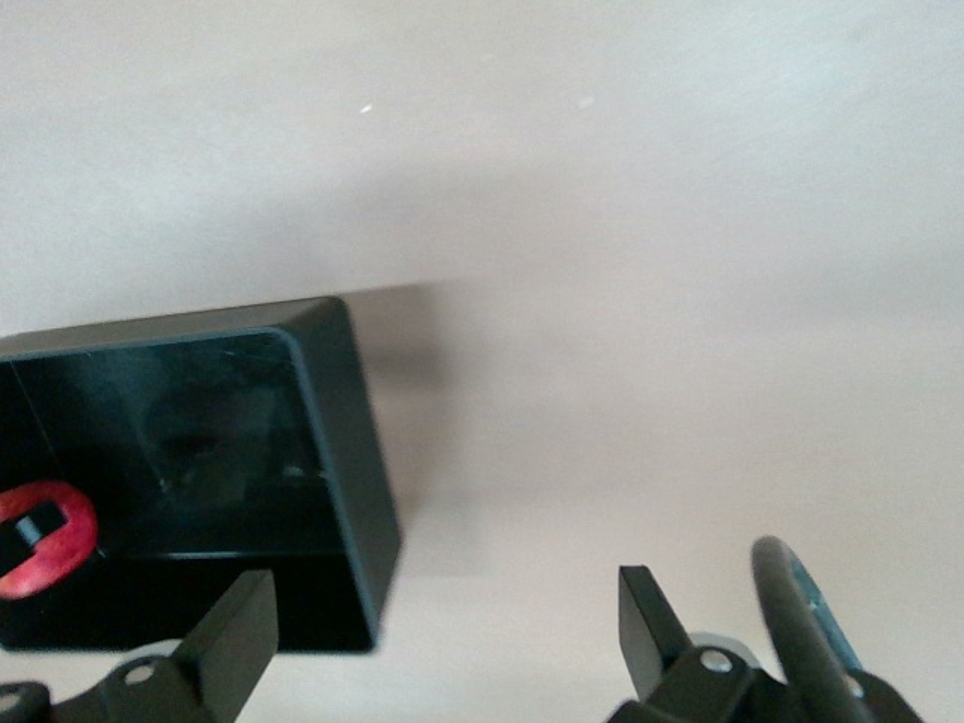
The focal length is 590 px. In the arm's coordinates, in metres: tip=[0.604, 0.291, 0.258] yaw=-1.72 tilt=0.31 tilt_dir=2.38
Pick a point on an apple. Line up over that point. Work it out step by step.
Apple: pixel (47, 544)
Going straight down, the gripper lands at: (533, 316)
Offset right in the image ~ -0.345 m
Offset up in the image ~ -0.156 m
Image right, in the arm's axes = (cos(yaw), sin(yaw)) = (cos(-1.72), sin(-1.72)) = (-0.149, -0.989)
Image up, in the arm's axes = (-sin(yaw), cos(yaw)) = (0.989, -0.149)
Move = offset right * image right + offset up * image up = -0.345 * (-0.149, -0.989) + (-0.156) * (0.989, -0.149) = (-0.103, 0.364) m
New position = tip + move = (0.604, 0.291) + (-0.103, 0.364) = (0.501, 0.655) m
Length of the move = sqrt((-0.103)**2 + 0.364**2) = 0.378 m
Lined up before moving (within 0.02 m)? 0.378 >= 0.02, so no
